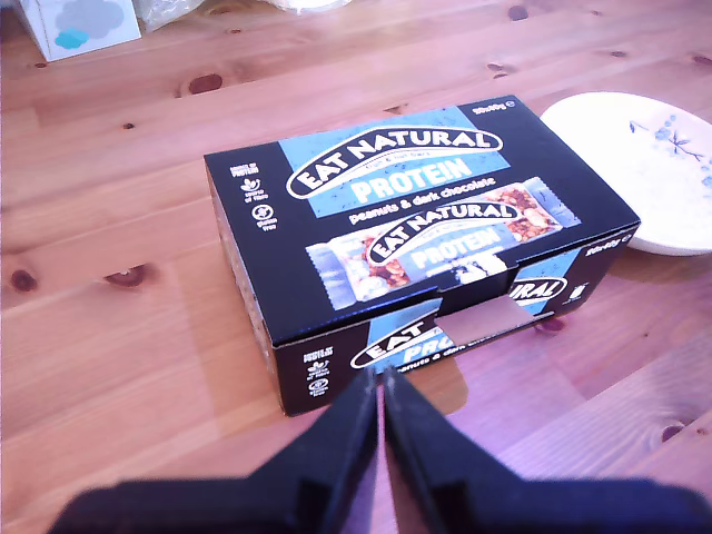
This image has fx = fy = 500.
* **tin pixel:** not in the image
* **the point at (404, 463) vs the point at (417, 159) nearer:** the point at (404, 463)
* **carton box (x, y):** (424, 223)
